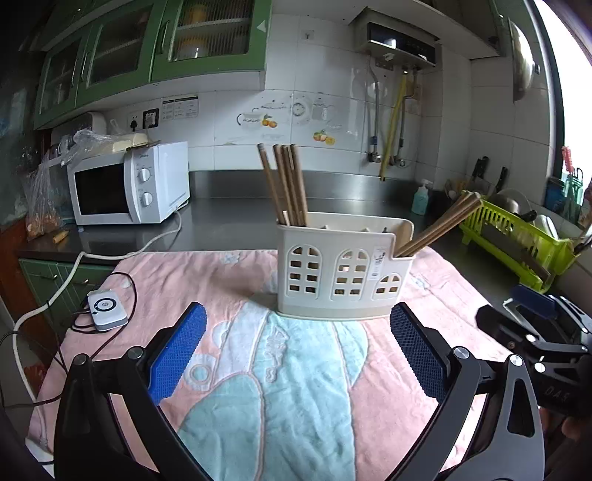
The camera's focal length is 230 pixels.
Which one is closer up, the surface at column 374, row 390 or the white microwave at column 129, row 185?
The surface at column 374, row 390.

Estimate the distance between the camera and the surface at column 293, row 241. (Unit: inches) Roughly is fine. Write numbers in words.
Eleven inches.

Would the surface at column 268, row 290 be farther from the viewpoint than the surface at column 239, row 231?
No.

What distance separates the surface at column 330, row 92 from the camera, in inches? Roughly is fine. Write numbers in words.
Thirty-three inches.

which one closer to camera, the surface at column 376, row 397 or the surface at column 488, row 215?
The surface at column 376, row 397.

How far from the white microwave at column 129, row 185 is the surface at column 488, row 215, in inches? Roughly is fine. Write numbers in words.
Forty-four inches.

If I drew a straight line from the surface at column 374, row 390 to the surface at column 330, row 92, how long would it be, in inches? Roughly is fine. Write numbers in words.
Forty-one inches.

